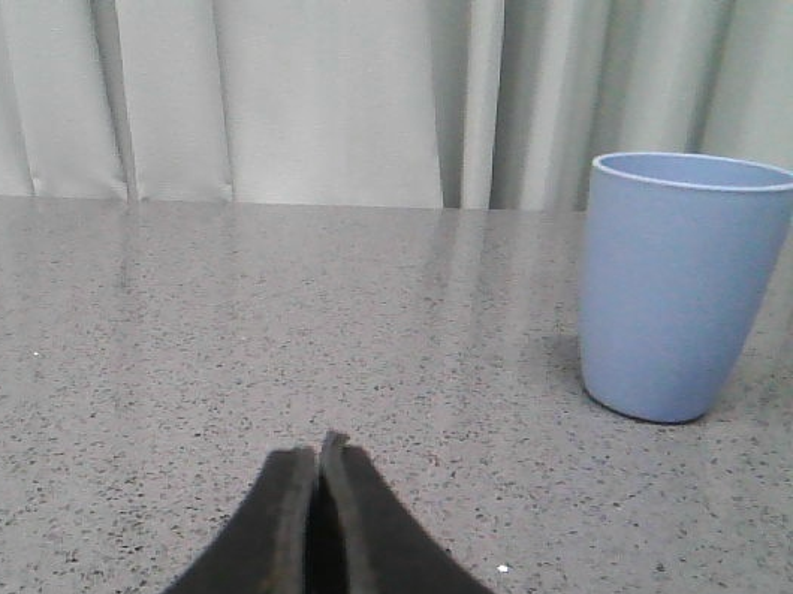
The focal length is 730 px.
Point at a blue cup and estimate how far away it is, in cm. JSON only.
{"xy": [681, 285], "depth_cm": 28.5}
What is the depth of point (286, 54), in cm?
64.2
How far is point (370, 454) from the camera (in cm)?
29.1
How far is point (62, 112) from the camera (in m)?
0.65
